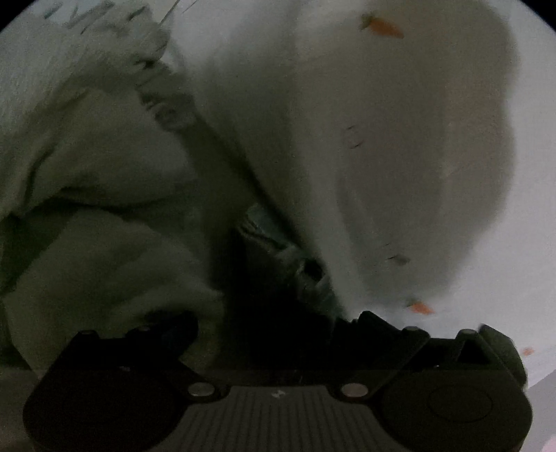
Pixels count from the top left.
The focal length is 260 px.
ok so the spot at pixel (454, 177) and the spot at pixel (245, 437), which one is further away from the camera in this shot spot at pixel (454, 177)
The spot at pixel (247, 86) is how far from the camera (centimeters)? 34.0
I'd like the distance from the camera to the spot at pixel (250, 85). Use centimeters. 33.8
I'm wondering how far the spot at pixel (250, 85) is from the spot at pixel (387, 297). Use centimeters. 43.8
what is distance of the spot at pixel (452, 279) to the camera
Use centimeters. 40.2
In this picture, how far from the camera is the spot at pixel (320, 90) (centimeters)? 31.9
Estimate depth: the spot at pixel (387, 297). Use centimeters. 45.6
